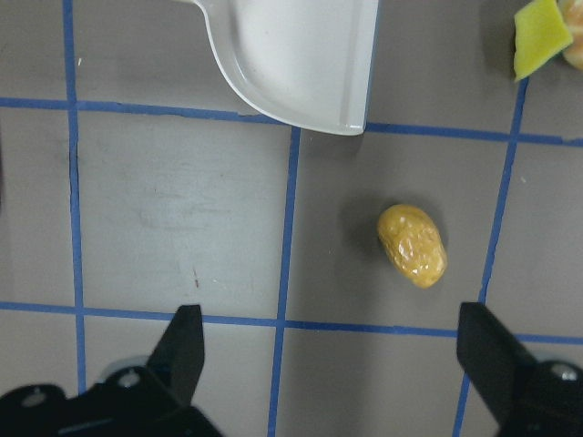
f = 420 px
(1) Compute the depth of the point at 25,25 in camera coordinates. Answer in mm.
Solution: 443 mm
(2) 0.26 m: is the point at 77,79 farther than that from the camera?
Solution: Yes
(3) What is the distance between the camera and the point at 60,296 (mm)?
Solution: 483 mm
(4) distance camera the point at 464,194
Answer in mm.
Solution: 477 mm
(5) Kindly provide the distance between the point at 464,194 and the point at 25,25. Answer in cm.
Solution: 51.0 cm
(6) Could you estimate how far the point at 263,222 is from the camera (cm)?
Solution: 47.6 cm
